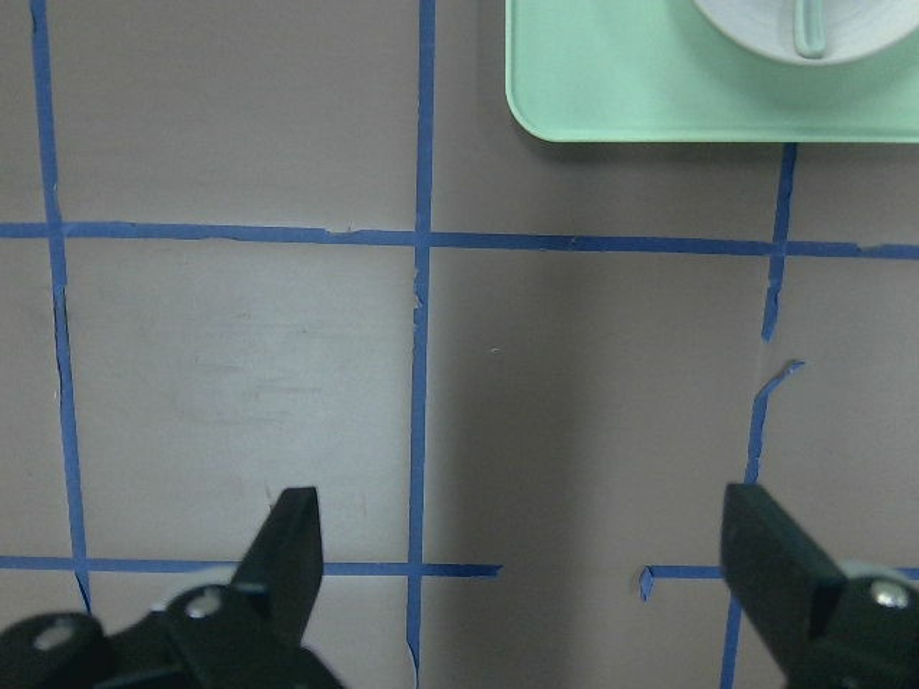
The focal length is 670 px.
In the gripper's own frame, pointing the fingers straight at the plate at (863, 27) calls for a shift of 22.4 cm right and 17.6 cm up.
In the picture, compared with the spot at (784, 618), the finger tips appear higher.
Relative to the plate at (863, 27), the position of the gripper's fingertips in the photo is lower.
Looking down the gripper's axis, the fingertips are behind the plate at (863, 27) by 30.0 cm.
